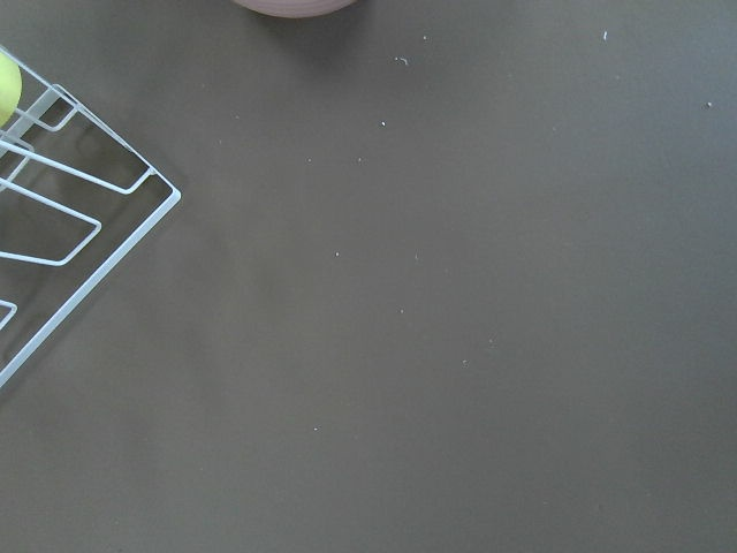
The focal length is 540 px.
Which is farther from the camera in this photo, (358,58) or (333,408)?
(358,58)

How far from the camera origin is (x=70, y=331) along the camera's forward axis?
0.40m

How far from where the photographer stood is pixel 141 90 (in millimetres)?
416

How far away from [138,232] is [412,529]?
0.30m

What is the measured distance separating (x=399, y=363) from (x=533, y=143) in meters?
0.20

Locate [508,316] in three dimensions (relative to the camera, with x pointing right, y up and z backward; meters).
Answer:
(0.105, -0.028, -0.403)

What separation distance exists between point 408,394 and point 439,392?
2.3cm

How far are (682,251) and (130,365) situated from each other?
425 millimetres

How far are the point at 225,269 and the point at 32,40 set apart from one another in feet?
0.78

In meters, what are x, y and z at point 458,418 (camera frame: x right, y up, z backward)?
(0.066, -0.102, -0.394)

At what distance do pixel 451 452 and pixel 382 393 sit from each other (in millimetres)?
66

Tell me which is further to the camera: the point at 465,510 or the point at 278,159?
the point at 278,159

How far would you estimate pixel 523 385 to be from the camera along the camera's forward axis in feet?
1.30

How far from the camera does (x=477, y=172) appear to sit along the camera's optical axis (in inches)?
16.34

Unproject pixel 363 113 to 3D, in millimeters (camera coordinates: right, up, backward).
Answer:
(-4, 130, -418)

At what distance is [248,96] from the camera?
41.8 centimetres

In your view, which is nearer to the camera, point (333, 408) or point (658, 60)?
point (333, 408)

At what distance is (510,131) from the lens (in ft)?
1.38

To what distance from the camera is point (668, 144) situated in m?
0.42

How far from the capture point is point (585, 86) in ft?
1.39

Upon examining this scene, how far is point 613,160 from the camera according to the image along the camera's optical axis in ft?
1.37
